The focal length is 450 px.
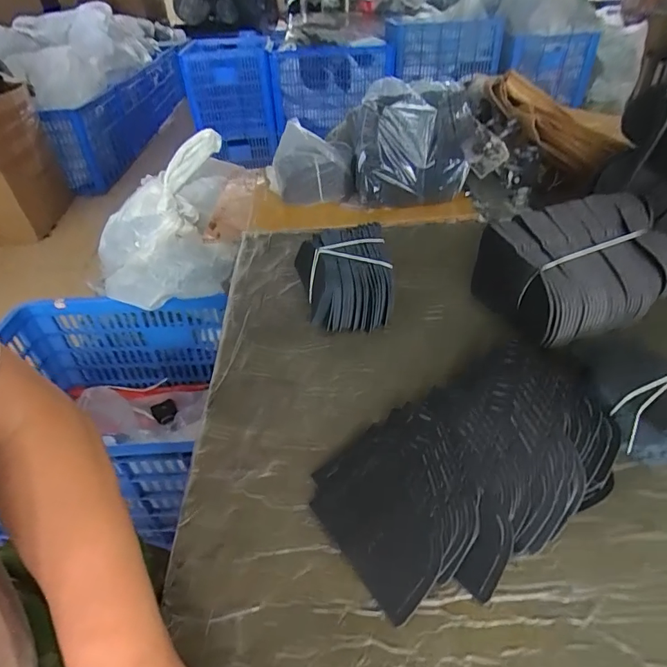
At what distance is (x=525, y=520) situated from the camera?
0.349m

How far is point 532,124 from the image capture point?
0.766 m

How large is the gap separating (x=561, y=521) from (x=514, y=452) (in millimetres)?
60

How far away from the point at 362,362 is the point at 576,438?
227mm

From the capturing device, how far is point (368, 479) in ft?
1.251

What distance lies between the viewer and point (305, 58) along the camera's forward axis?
2.552 m

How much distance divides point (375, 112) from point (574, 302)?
496mm

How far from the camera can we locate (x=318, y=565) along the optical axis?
34.2 centimetres

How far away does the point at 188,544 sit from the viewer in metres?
0.349

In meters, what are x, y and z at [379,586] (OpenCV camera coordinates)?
(0.034, 0.184, 0.327)

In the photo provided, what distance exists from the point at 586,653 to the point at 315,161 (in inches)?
29.07

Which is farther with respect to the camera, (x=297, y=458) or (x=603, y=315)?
(x=603, y=315)

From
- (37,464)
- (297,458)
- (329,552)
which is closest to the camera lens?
(37,464)

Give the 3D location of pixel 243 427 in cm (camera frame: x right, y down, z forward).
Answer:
(-8.7, 9.1, 43.4)

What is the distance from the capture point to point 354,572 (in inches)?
13.26

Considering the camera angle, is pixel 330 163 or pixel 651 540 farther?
pixel 330 163

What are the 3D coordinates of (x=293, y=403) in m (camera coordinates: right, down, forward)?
(-0.042, 0.073, 0.463)

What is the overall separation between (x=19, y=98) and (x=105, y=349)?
1975 mm

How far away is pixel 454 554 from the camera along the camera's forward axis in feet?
1.098

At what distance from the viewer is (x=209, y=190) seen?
100.6cm

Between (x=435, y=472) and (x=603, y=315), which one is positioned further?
(x=603, y=315)

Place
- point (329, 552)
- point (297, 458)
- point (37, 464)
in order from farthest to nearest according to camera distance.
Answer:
point (297, 458)
point (329, 552)
point (37, 464)
